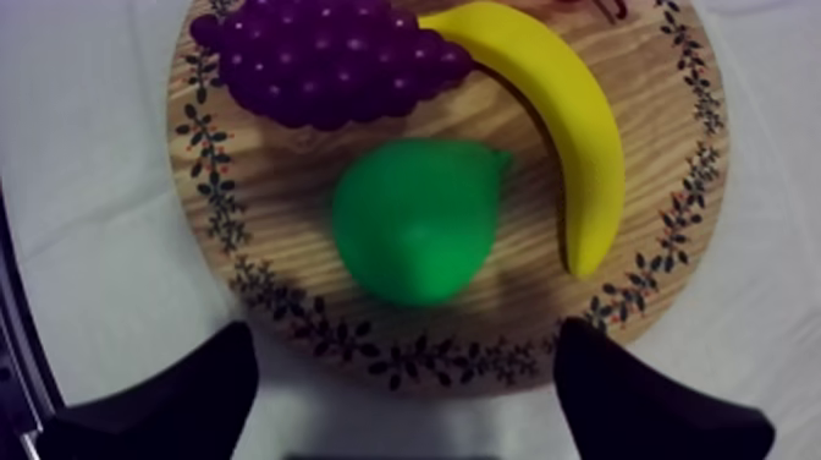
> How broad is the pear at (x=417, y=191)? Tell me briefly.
Roughly 0.059 m.
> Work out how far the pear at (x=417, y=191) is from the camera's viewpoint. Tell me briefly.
Approximately 0.163 m.
